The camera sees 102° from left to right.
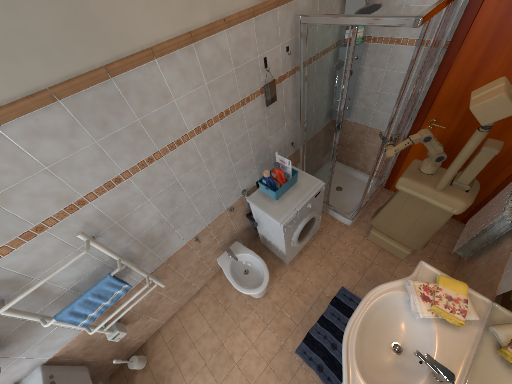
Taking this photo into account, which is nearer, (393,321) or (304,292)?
(393,321)

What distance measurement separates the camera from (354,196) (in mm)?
2700

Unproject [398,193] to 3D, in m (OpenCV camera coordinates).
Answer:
(1.226, 0.013, 1.793)

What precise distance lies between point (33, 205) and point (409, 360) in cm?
206.7

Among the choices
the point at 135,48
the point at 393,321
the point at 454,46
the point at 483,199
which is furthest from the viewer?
the point at 483,199

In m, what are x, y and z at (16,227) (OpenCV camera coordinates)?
(-1.083, 0.161, 0.943)

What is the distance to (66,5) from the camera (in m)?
0.746

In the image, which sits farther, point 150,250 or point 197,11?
point 150,250

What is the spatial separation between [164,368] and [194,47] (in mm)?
2554

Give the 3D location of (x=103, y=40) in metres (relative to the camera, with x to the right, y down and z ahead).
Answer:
(-0.625, -0.621, 0.854)

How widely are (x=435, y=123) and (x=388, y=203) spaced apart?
0.846 metres

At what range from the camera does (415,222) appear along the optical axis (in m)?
1.808

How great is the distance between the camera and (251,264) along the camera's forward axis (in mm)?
2084

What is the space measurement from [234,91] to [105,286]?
1.460 meters

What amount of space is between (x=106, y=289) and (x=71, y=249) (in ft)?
1.039

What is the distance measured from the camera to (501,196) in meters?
1.690

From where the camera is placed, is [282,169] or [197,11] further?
[282,169]

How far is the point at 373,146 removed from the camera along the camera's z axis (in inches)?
99.16

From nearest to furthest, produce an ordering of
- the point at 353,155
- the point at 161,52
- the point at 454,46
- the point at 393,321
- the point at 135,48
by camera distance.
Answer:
1. the point at 135,48
2. the point at 161,52
3. the point at 393,321
4. the point at 454,46
5. the point at 353,155

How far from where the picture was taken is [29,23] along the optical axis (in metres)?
0.710

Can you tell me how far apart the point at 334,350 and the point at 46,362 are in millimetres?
2113

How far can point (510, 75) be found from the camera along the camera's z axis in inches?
56.35

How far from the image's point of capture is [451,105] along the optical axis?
5.750 ft
